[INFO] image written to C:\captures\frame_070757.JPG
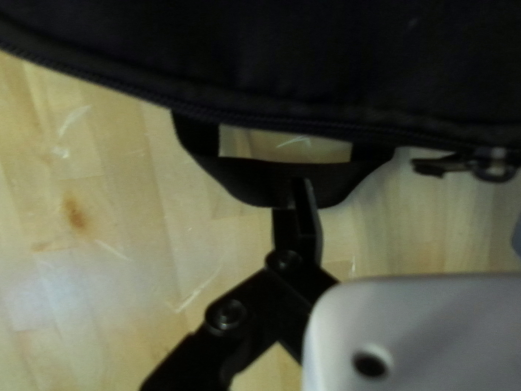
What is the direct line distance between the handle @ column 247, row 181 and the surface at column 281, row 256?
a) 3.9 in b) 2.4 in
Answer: a)
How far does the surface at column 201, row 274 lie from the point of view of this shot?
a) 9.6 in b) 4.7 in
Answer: a)
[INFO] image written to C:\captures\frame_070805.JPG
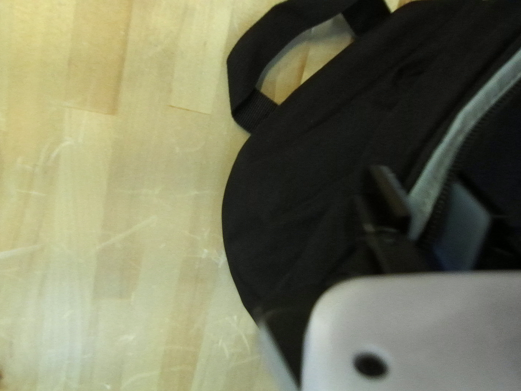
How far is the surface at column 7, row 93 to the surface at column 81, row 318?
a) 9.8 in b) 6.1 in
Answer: b)
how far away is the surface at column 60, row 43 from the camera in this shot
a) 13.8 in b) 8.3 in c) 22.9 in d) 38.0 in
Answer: b)
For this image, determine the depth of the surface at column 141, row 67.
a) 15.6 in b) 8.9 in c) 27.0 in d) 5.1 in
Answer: b)
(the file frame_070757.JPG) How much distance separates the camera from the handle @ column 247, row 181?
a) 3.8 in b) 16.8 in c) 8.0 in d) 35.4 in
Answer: c)
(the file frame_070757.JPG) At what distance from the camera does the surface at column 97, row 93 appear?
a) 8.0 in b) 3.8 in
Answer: a)
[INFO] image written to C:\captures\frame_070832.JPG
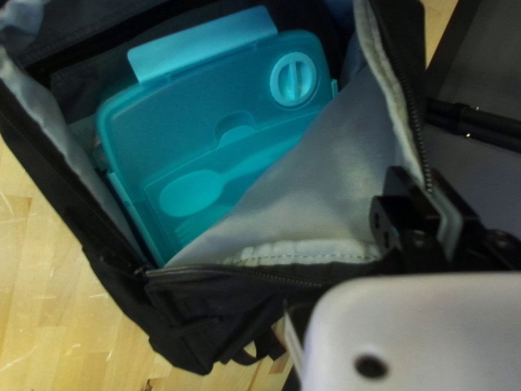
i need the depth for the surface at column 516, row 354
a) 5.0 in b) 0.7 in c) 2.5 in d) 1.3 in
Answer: c)
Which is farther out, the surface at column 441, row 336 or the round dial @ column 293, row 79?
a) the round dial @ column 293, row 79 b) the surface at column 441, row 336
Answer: a)
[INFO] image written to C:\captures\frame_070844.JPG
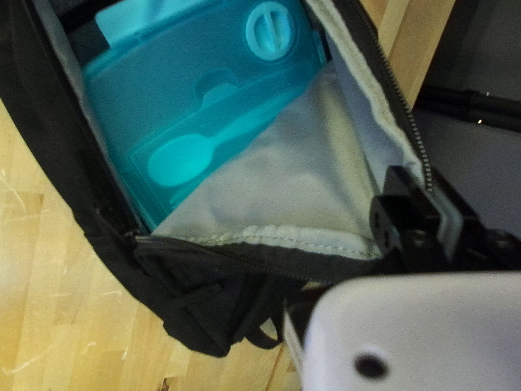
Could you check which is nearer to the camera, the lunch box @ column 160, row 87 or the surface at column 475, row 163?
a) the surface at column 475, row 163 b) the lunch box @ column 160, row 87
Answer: b)
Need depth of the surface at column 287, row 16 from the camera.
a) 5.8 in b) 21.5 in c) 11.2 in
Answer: c)
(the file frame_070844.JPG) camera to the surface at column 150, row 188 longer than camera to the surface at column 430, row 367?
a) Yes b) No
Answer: a)
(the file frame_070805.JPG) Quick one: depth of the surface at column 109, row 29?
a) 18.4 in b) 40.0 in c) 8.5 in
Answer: c)
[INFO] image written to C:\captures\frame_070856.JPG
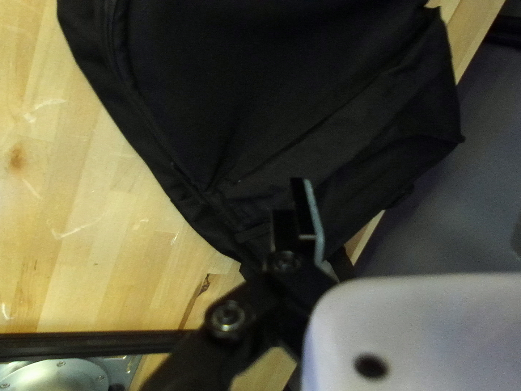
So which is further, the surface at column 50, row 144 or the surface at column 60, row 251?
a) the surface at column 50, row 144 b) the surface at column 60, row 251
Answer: b)
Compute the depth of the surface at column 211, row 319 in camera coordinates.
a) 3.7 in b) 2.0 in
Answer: a)
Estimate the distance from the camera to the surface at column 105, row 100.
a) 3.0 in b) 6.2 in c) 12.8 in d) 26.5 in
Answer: c)
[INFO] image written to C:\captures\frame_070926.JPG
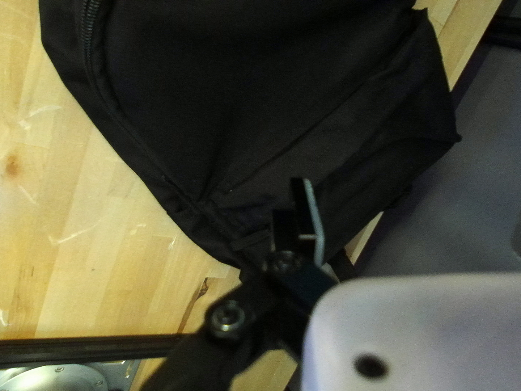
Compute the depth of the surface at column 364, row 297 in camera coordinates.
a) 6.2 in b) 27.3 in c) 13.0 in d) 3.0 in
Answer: d)
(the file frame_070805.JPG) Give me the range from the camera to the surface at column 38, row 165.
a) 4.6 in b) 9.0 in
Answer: b)
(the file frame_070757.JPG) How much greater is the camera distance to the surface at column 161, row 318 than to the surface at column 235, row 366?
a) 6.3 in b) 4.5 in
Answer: a)
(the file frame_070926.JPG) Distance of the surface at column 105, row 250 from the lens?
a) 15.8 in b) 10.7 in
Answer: a)
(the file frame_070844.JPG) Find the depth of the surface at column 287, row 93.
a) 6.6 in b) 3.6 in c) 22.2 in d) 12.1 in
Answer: d)
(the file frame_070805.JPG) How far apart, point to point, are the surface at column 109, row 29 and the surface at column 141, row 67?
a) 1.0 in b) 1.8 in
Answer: a)
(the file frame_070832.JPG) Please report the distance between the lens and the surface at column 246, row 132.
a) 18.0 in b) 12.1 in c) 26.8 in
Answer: b)
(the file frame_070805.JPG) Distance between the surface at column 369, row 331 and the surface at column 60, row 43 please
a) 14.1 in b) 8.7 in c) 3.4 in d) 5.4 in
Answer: b)
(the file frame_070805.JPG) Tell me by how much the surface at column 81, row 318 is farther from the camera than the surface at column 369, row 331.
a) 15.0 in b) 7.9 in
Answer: b)
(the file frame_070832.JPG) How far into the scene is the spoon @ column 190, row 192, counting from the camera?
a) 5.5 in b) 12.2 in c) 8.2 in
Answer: b)
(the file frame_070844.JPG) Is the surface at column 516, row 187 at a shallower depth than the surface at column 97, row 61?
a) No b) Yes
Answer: a)
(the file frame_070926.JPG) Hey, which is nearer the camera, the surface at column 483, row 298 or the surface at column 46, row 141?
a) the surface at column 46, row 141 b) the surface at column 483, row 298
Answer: b)
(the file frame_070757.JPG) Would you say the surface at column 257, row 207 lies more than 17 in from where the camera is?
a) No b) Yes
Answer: a)
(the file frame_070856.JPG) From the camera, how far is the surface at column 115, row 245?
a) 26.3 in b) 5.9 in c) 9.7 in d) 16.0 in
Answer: d)
